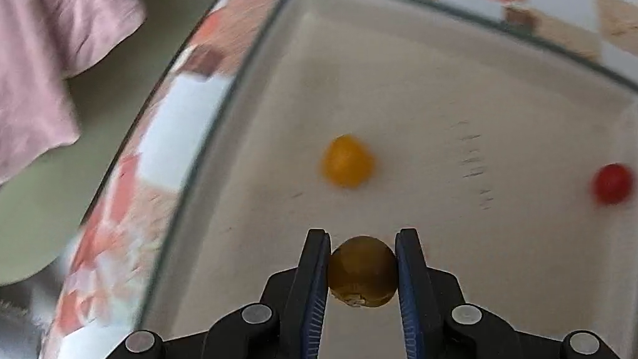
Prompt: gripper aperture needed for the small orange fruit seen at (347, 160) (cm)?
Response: About 2.3 centimeters, judging by the image.

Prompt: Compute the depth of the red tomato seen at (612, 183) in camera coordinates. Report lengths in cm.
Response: 17.2 centimeters or so.

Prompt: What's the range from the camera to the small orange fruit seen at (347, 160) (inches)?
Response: Close to 6.5 inches.

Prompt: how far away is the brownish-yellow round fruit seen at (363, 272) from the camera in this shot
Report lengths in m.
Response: It's 0.110 meters away.

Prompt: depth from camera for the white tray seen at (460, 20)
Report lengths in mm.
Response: Looks like 190 millimeters.

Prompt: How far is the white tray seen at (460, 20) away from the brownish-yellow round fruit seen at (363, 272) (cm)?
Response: My estimate is 13.9 centimeters.

